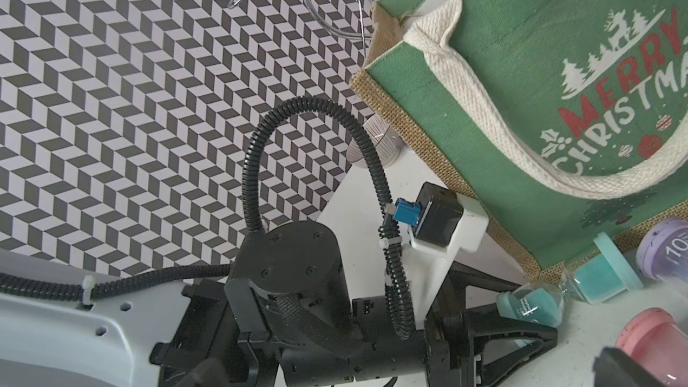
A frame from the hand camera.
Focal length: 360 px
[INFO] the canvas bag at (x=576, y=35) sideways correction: 9.1 centimetres right
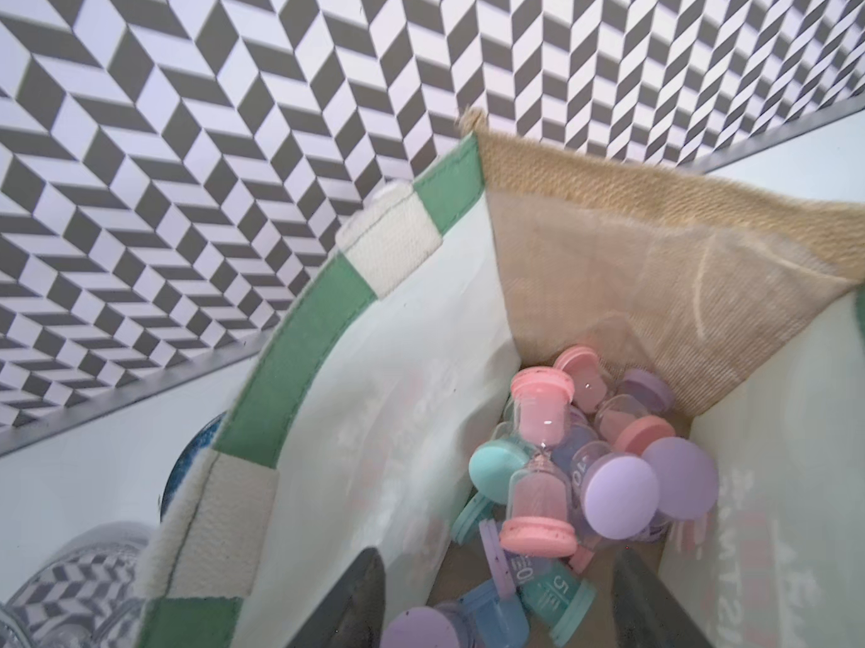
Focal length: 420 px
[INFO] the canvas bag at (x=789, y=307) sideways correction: 14.5 centimetres right
